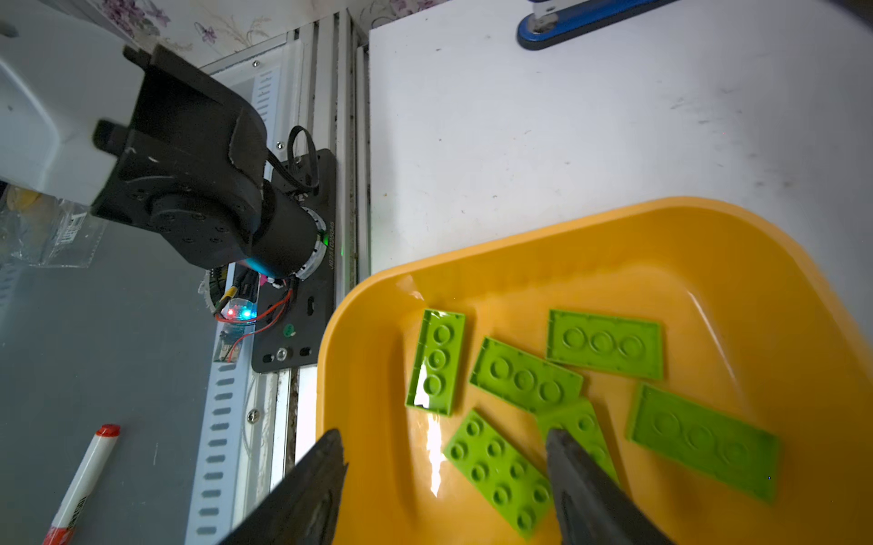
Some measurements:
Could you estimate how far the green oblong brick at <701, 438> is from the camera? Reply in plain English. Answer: 16.4 cm.
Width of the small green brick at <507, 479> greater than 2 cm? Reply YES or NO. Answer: YES
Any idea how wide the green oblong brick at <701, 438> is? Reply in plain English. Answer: Approximately 3.1 cm.
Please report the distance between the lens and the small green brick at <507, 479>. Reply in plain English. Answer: About 17.9 cm from the camera.
